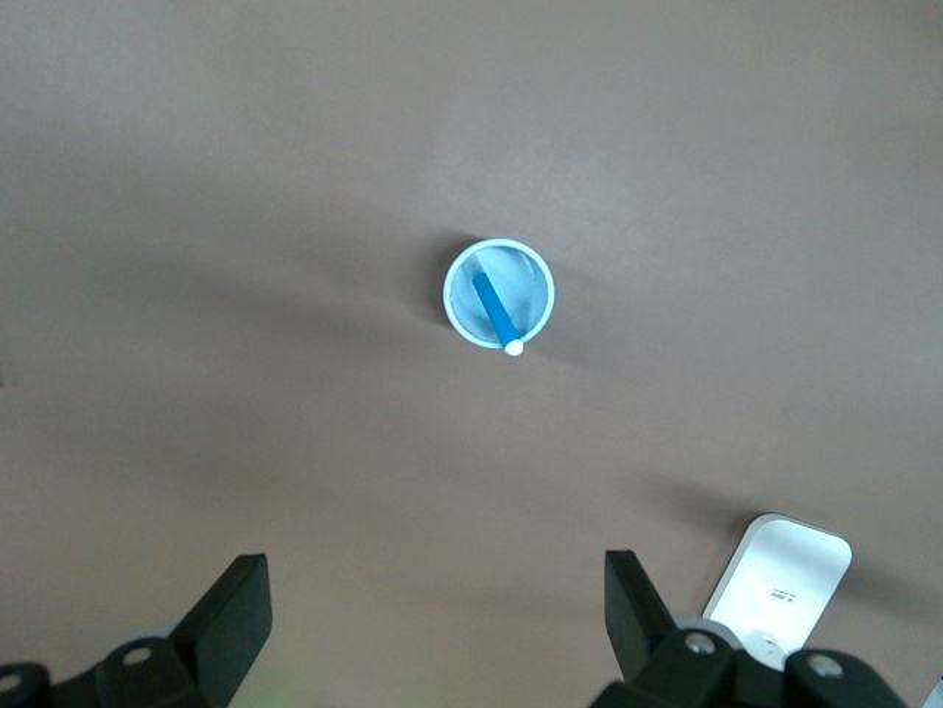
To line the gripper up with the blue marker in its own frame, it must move 4 centimetres up.
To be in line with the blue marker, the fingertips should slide 4 centimetres right.
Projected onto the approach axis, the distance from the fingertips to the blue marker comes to 30 centimetres.
